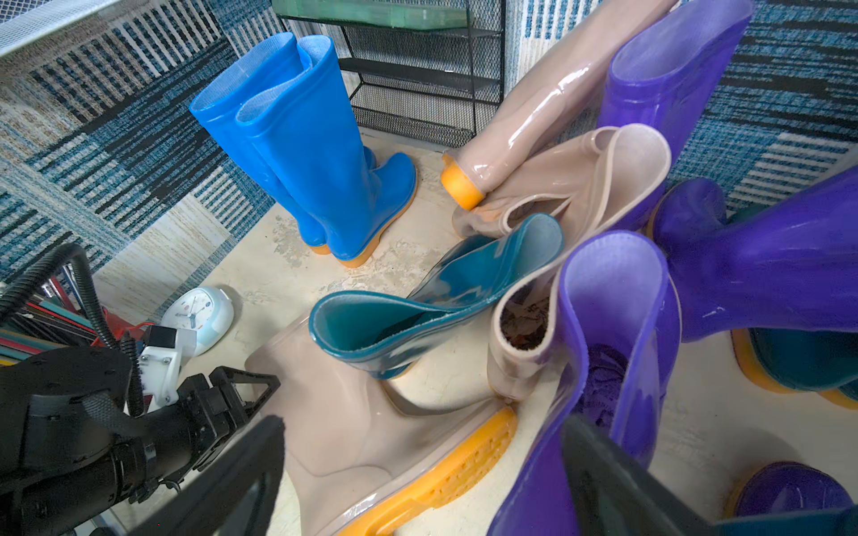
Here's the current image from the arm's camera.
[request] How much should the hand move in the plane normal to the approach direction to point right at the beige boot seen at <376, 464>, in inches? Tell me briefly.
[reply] 2.0 inches to the left and 9.1 inches down.
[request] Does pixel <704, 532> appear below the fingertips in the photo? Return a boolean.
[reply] True.
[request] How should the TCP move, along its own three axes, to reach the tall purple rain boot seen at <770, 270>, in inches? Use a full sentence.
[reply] Move 11.2 inches to the right, 1.1 inches down and 6.3 inches forward.
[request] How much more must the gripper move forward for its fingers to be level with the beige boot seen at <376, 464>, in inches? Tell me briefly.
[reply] I'd say 5.4 inches.
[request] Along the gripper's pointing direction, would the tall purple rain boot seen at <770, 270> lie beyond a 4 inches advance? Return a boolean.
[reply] true
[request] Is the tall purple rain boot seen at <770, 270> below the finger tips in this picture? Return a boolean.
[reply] False.
